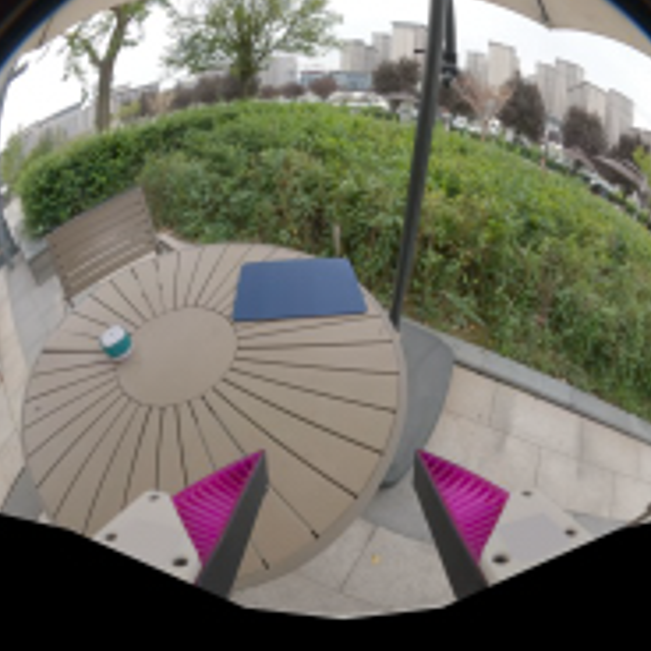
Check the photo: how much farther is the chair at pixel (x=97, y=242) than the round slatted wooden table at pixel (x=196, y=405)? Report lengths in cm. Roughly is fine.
50 cm

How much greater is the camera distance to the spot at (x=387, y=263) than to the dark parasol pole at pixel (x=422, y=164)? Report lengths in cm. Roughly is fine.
93 cm

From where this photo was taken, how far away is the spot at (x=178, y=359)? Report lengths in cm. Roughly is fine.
48 cm

